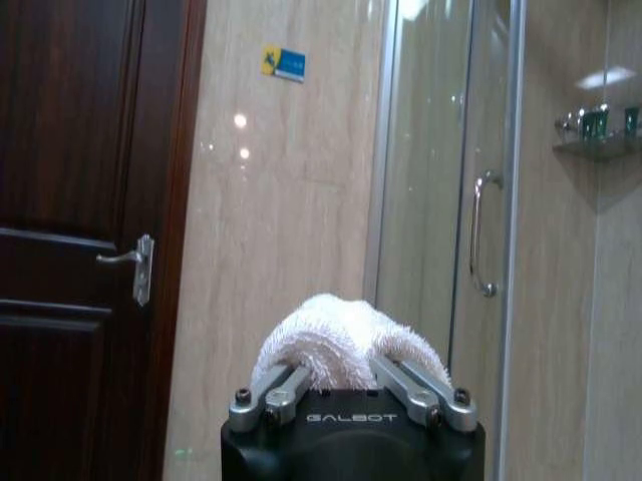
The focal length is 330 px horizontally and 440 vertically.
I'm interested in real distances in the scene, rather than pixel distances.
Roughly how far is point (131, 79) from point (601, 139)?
58.72 inches

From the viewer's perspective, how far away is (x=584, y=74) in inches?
47.06

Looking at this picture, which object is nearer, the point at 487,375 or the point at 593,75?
the point at 487,375

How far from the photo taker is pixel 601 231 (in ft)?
3.803

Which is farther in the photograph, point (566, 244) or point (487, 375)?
point (566, 244)

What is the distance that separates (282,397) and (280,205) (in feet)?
2.648

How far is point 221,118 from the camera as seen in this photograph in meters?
0.893

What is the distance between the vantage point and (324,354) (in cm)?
16.0

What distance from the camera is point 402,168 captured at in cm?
96.1

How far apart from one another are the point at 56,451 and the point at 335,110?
1.041 meters

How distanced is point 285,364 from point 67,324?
3.276 feet

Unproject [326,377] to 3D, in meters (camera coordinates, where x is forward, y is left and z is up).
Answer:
(0.157, 0.000, -0.048)

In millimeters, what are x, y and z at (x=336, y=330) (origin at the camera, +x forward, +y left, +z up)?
(167, -5, -32)

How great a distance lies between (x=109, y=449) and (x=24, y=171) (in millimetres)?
609

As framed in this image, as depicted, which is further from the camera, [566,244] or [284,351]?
[566,244]

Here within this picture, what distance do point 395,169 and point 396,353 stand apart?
2.743ft

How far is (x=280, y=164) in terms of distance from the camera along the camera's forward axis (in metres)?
0.925

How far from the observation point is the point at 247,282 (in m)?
0.892

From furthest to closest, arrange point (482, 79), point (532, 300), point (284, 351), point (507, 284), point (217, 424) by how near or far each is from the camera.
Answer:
1. point (532, 300)
2. point (217, 424)
3. point (482, 79)
4. point (507, 284)
5. point (284, 351)

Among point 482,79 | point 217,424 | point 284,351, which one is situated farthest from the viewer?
point 217,424

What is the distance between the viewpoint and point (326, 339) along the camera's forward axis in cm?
16.3

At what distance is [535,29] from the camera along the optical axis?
3.721ft

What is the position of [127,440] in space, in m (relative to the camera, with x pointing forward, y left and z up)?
(0.903, 0.555, -0.409)
